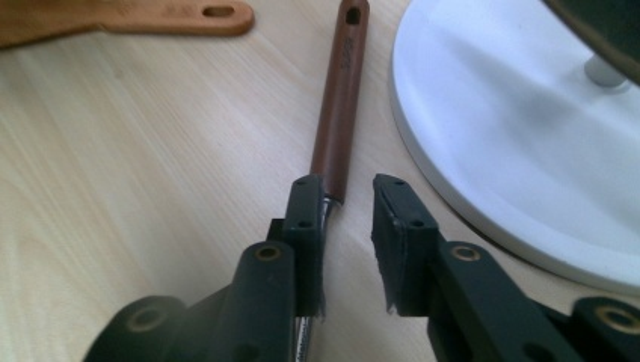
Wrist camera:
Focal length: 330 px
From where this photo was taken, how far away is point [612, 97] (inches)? I'd say 6.1 inches.
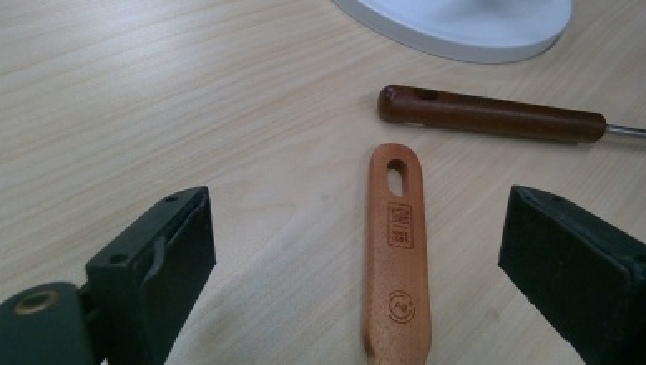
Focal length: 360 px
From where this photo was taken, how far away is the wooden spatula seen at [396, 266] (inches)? I'd say 5.6 inches.
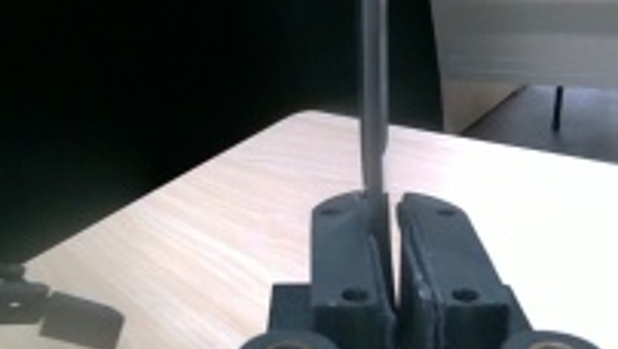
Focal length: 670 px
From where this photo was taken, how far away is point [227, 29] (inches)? I'd say 65.3 inches.
